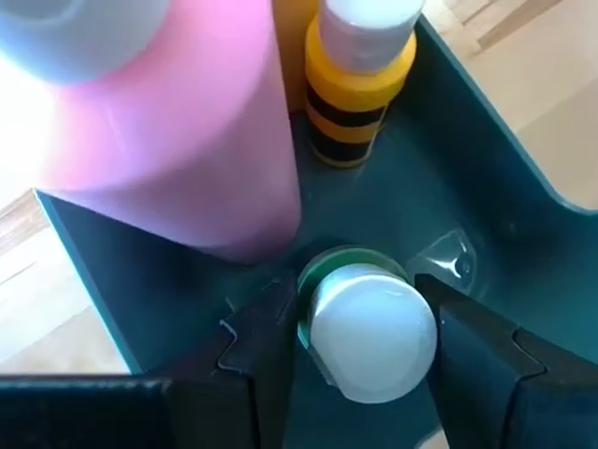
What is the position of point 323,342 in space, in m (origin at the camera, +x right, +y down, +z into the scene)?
(0.005, 0.024, 0.080)

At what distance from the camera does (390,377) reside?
0.258 feet

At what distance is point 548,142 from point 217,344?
0.196 metres

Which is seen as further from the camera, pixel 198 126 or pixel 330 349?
pixel 330 349

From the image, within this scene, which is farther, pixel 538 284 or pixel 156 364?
pixel 538 284

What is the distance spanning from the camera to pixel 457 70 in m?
0.145

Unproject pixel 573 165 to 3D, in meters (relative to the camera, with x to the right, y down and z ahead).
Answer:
(0.135, -0.029, 0.191)

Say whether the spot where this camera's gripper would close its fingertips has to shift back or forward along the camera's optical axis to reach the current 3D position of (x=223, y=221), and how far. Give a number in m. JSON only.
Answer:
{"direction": "back", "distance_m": 0.018}

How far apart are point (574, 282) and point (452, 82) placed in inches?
3.30

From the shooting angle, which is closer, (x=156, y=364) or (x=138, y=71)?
(x=138, y=71)

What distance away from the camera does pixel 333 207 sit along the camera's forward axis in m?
0.188

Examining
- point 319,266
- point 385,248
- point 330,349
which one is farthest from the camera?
point 385,248

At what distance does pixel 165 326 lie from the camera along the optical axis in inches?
5.03

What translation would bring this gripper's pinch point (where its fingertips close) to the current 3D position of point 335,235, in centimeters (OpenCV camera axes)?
(0.2, -1.5, 7.7)

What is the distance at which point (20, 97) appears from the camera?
50 millimetres

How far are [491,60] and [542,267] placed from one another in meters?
0.113

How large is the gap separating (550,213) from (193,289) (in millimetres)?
141

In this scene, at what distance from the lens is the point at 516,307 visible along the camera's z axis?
16.0 centimetres

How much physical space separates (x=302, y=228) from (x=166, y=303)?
0.235 ft

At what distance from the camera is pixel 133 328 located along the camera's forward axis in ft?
0.367

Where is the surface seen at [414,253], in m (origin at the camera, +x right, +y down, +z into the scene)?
(0.053, 0.013, 0.184)

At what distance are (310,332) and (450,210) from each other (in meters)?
0.126

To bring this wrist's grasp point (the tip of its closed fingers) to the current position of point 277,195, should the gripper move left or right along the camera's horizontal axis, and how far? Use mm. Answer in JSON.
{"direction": "left", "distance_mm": 21}

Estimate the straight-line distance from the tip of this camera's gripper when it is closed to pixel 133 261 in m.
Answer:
0.071

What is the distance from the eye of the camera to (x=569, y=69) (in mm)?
199

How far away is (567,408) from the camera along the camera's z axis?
4.5cm

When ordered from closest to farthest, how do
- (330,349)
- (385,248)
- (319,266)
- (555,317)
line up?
(330,349) → (319,266) → (555,317) → (385,248)
